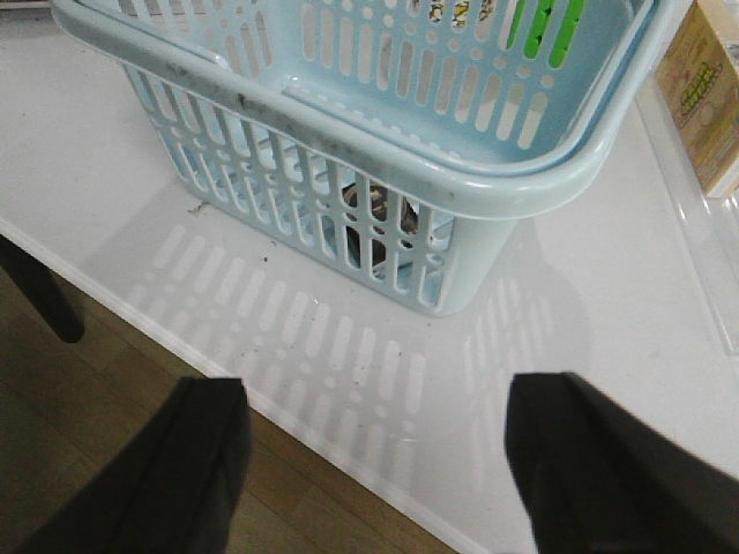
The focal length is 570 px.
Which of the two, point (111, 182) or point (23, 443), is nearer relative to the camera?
point (111, 182)

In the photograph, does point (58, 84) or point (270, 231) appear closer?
point (270, 231)

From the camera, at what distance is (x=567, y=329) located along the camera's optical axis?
1.342 feet

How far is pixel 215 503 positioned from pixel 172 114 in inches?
12.99

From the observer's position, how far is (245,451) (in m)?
0.11

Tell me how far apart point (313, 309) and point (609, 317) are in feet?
0.70

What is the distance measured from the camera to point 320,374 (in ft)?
1.26

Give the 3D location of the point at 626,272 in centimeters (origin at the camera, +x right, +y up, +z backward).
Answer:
(19.8, -0.7, -43.6)

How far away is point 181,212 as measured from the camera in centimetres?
45.5

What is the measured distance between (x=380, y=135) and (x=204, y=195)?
0.24 metres

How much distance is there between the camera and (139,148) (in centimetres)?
49.1

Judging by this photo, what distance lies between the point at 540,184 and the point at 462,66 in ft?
0.78

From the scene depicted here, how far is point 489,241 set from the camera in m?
0.31

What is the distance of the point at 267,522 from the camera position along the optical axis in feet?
3.51

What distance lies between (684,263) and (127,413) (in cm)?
108.5

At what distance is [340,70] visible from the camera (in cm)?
50.7

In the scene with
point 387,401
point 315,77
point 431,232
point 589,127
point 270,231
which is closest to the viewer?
point 589,127

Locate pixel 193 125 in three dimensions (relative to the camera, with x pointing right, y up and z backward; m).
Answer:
(-0.112, 0.090, -0.370)

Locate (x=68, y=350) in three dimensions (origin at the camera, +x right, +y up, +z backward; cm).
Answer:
(-64.7, -18.9, -124.9)

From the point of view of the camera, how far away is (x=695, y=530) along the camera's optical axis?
0.217 ft

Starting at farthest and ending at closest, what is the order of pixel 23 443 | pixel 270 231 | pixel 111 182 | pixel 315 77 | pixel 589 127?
pixel 23 443, pixel 315 77, pixel 111 182, pixel 270 231, pixel 589 127

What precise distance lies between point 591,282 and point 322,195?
8.75 inches
